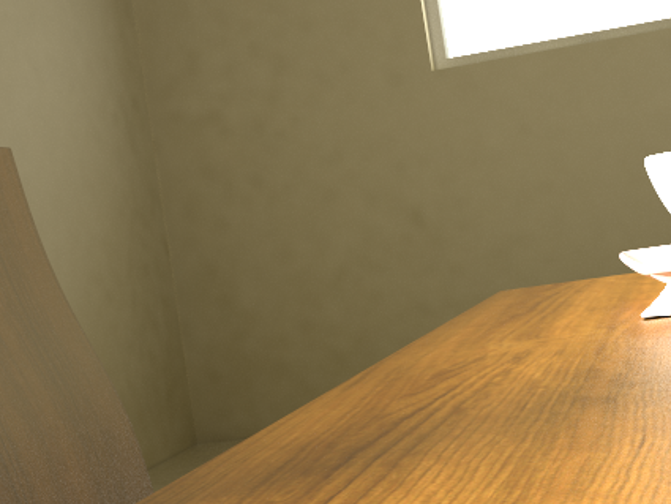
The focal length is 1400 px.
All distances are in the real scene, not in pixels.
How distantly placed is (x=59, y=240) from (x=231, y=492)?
5050 mm

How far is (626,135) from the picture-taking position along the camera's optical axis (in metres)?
6.05

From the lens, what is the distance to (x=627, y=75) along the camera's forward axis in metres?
6.04

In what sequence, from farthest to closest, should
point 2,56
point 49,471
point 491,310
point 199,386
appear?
point 199,386, point 2,56, point 491,310, point 49,471

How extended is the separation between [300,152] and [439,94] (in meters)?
0.69

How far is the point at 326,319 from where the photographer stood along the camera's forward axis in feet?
21.1

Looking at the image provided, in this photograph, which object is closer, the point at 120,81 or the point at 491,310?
the point at 491,310

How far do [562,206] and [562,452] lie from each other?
5703 millimetres

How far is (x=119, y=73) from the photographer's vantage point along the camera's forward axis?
6299 millimetres

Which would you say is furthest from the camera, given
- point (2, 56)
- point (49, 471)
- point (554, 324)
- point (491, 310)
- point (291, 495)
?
point (2, 56)

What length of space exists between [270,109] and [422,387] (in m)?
5.72

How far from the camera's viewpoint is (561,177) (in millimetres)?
6132

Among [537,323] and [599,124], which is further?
[599,124]

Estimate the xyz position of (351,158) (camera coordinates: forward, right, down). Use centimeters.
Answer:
(636, 7, -42)

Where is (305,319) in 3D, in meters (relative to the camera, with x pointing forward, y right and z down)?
(6.45, -0.14, 0.31)

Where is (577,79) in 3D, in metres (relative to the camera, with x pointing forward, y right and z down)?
(6.09, 1.05, -0.75)

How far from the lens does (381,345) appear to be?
251 inches

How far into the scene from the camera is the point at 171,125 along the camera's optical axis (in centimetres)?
656

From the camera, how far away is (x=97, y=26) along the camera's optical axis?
6127 mm

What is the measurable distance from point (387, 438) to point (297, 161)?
19.1 ft

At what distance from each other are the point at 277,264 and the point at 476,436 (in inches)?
232

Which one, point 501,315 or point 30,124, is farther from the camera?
point 30,124

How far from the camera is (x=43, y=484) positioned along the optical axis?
119 cm
